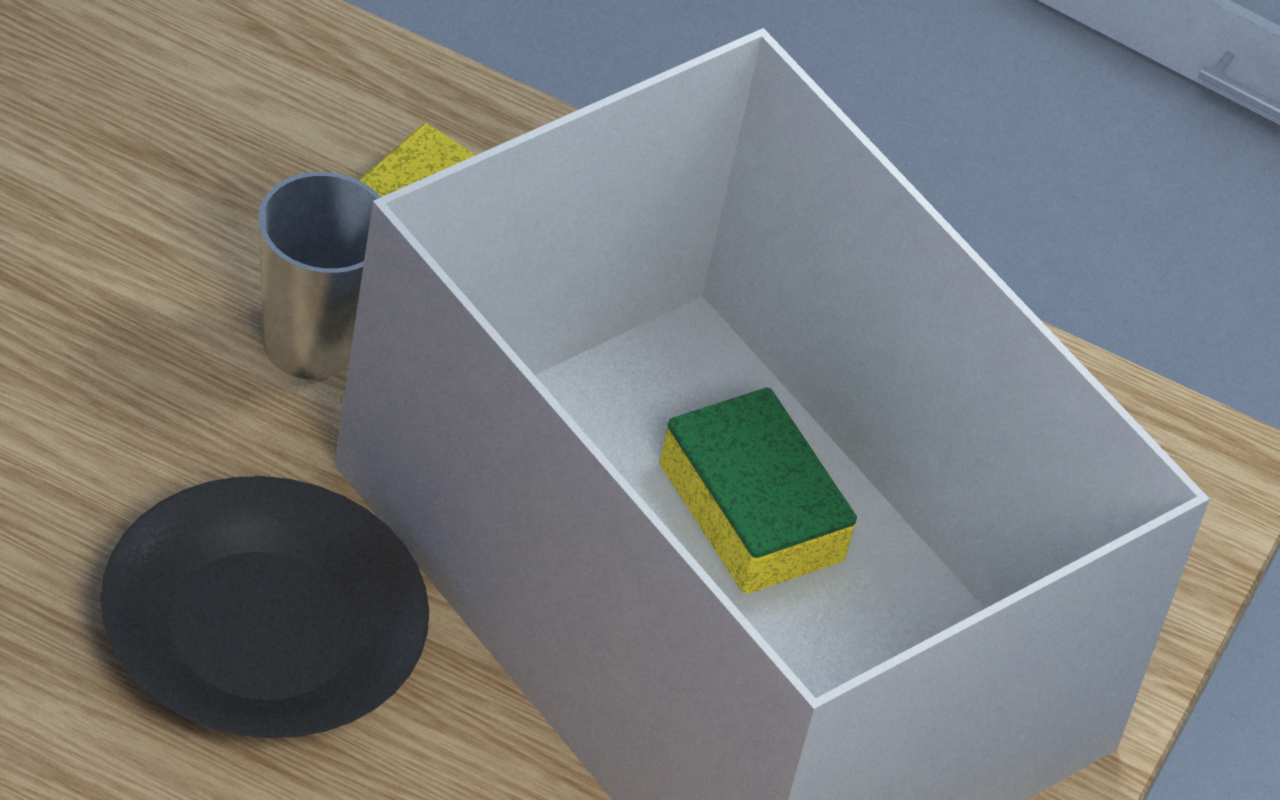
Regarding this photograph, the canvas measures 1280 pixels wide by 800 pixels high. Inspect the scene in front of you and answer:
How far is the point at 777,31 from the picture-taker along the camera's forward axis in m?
3.830

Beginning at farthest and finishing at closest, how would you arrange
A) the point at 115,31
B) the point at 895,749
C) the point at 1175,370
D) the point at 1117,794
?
the point at 1175,370 > the point at 115,31 > the point at 1117,794 > the point at 895,749

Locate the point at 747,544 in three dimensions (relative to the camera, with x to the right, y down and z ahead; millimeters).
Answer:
(59, 79, 2650)

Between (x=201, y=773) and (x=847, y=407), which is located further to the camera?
(x=847, y=407)

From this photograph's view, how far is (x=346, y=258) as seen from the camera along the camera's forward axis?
273.1cm

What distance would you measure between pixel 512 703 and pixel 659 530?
0.230m

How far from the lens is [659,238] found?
2.736 m

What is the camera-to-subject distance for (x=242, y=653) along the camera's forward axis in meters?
2.601

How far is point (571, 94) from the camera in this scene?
3.754m

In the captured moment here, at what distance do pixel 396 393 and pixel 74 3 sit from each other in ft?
1.417

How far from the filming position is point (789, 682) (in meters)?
2.369

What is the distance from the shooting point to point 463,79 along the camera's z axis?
9.521 feet

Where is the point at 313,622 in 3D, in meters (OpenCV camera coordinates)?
(-0.176, 0.120, 2.621)

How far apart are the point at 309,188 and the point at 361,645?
0.874ft

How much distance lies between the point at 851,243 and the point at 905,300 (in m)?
0.048

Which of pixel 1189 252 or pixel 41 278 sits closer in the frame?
pixel 41 278

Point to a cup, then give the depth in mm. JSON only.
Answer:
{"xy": [312, 270], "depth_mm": 2649}

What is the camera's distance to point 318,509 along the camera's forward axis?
104.49 inches
